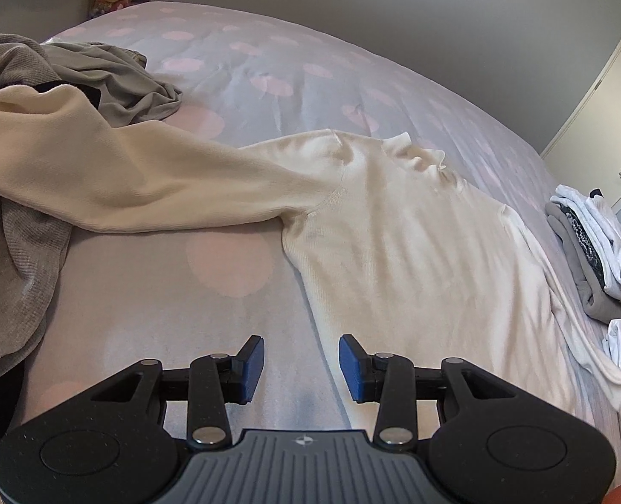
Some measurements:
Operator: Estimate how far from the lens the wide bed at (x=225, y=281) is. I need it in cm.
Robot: Roughly 22.8 cm from the viewpoint.
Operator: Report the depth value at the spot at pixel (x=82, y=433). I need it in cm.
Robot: The spot at pixel (x=82, y=433) sits about 4.8 cm away.
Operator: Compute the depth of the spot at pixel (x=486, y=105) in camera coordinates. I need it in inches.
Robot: Somewhere near 70.2 in.
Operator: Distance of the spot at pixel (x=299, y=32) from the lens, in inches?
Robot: Around 31.6 in.
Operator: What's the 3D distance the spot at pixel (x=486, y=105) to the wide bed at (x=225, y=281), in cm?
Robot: About 227.0 cm, straight-line.
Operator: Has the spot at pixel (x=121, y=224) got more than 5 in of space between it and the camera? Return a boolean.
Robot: true
